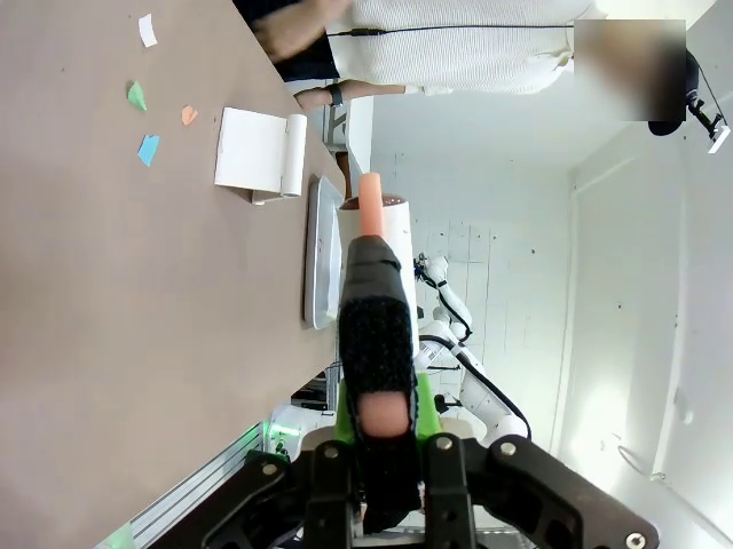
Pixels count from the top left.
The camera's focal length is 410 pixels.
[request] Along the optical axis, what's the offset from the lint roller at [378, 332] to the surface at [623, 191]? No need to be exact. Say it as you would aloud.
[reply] two thousand eight hundred eighty-two millimetres
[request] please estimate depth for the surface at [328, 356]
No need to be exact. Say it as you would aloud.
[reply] one thousand two hundred forty-four millimetres
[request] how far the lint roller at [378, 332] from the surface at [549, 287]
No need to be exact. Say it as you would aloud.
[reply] four thousand four hundred twenty millimetres
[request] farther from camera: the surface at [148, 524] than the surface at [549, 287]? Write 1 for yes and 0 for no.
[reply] 0
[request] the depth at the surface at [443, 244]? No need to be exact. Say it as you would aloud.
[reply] four thousand two hundred seventy-one millimetres
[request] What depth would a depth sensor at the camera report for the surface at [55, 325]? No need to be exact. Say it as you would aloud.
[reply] two hundred thirty-seven millimetres
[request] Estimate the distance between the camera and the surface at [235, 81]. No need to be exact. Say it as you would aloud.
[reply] four hundred eighty millimetres
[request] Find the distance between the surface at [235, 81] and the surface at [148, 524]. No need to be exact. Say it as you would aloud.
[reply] six hundred ten millimetres
